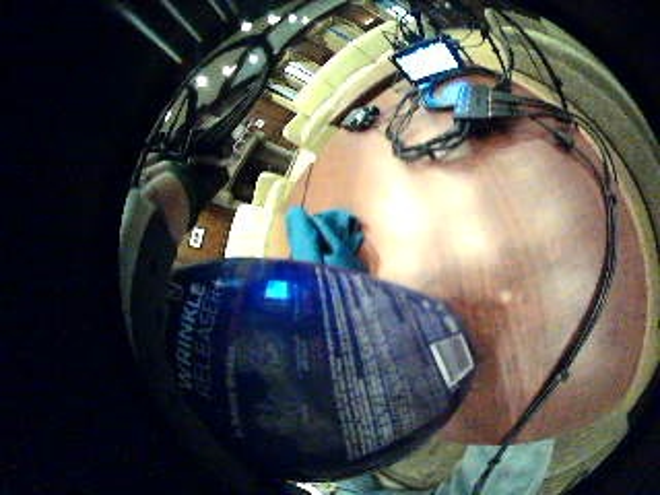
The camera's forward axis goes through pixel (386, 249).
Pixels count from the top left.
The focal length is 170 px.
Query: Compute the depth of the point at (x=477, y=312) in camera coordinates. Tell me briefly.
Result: Close to 133 millimetres.
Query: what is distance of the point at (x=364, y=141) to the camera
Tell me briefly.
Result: 329 millimetres.
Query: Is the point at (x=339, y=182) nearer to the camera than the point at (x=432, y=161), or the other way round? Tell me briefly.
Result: Should be the point at (x=432, y=161).
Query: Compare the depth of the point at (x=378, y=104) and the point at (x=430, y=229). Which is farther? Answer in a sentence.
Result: The point at (x=378, y=104), it's more distant.
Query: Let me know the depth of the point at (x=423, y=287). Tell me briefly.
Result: Roughly 177 millimetres from the viewpoint.
